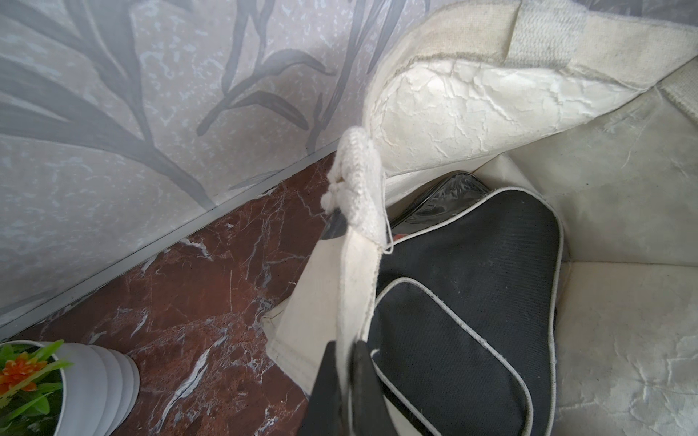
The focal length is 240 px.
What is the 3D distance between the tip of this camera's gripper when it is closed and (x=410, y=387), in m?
0.135

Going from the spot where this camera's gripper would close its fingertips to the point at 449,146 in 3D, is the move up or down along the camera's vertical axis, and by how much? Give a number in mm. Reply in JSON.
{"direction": "up", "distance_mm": 99}

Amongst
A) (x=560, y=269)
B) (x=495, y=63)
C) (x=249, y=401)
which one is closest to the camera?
(x=495, y=63)

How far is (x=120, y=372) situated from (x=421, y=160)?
0.412 m

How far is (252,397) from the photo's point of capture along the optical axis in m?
0.321

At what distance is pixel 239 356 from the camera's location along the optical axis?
33.9cm

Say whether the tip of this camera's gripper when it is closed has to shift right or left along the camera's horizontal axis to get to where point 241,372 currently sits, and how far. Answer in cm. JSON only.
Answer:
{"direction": "left", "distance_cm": 14.4}

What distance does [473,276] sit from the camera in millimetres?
247

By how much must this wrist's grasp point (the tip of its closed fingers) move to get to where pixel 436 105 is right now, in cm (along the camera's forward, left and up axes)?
(6.3, -5.7, 11.8)

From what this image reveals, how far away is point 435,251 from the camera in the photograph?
0.818 ft

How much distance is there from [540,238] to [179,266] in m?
0.497

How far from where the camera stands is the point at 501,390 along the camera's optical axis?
20.0 centimetres

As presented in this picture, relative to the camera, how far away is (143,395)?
1.055 ft

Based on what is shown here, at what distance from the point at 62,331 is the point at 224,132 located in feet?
1.166

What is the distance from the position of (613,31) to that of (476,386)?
23.6 centimetres

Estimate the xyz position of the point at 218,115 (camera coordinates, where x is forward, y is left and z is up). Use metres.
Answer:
(0.320, 0.169, 0.124)

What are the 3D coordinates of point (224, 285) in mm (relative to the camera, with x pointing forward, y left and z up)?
(373, 187, -98)

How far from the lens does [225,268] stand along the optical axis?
0.383m

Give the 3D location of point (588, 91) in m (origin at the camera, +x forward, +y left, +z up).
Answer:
(0.151, -0.149, 0.073)

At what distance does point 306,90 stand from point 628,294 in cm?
42.9

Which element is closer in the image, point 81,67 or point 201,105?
point 81,67

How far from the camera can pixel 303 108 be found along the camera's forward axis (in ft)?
1.290

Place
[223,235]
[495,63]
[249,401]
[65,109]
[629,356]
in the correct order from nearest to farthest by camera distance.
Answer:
[495,63] < [629,356] < [65,109] < [249,401] < [223,235]

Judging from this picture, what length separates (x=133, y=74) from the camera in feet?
0.782

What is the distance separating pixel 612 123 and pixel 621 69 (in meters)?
0.058

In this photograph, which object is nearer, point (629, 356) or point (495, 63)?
point (495, 63)

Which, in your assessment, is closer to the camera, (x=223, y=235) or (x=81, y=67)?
(x=81, y=67)
